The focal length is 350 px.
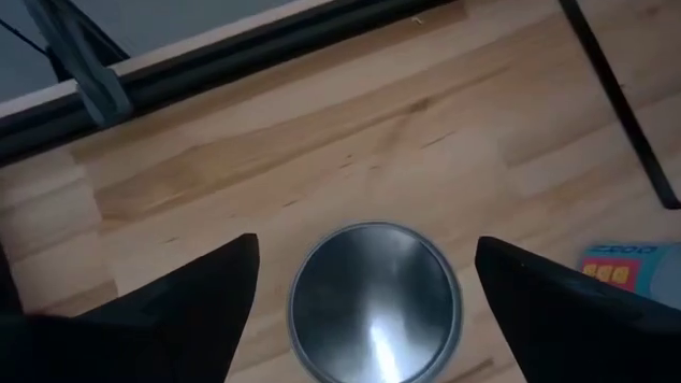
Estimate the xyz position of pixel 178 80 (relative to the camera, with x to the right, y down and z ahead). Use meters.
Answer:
(-0.106, -0.073, 0.228)

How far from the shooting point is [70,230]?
0.734 feet

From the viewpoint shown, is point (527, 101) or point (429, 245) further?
point (527, 101)

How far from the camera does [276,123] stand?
240mm

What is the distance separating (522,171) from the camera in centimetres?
24.5

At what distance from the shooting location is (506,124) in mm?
249

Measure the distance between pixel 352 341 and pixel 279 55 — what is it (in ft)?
0.637

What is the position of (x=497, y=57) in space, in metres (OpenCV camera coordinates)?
(0.117, -0.099, 0.256)

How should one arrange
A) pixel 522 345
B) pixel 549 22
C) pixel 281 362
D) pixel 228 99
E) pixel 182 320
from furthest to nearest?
pixel 549 22
pixel 228 99
pixel 281 362
pixel 522 345
pixel 182 320

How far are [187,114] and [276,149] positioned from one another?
6.5 cm

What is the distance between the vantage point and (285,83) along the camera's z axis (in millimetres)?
245

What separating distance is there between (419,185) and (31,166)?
258 mm

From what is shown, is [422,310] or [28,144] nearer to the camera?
[422,310]

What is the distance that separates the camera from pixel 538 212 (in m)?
0.241

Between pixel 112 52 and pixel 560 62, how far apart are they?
1.042ft

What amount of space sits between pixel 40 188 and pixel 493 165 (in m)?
0.305

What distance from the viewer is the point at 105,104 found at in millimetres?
209

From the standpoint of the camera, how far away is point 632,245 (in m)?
0.212

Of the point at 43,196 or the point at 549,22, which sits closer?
the point at 43,196

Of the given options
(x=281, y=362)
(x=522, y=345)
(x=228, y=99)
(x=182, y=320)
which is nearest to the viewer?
(x=182, y=320)

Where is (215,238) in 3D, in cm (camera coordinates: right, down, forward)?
(-8.2, 3.1, 22.8)

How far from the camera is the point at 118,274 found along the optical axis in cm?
22.2

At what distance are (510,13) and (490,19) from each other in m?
0.018
